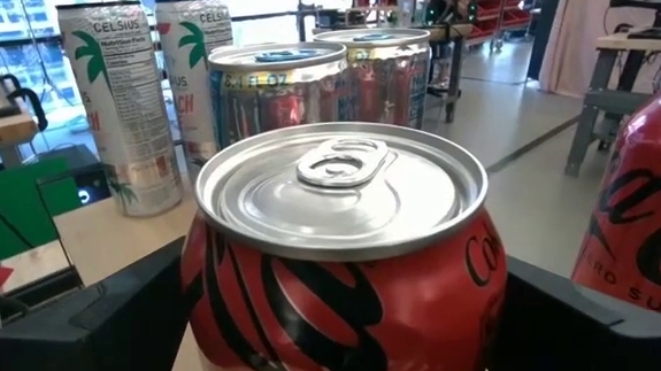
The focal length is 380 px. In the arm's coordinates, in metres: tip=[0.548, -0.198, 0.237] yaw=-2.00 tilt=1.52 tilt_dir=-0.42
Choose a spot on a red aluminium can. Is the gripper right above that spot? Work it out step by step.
Red aluminium can: at (344, 260)
Where the gripper would land: (330, 255)
Gap right in the picture ~ 0.000 m
Gap up in the picture ~ -0.043 m
Picture right, in the arm's axes = (cos(yaw), sin(yaw)) = (cos(-2.00), sin(-2.00)) = (-0.416, -0.909)
Picture up, in the arm's axes = (-sin(yaw), cos(yaw)) = (0.909, -0.416)
Move = gap right * picture right + gap up * picture up = 0.000 * (-0.416, -0.909) + (-0.043) * (0.909, -0.416) = (-0.039, 0.018) m
Target = tip + move = (0.548, -0.198) + (-0.039, 0.018) = (0.509, -0.180) m
Length of the move = sqrt((-0.039)**2 + 0.018**2) = 0.043 m
Lined up (within 0.02 m)? 0.043 >= 0.02, so no
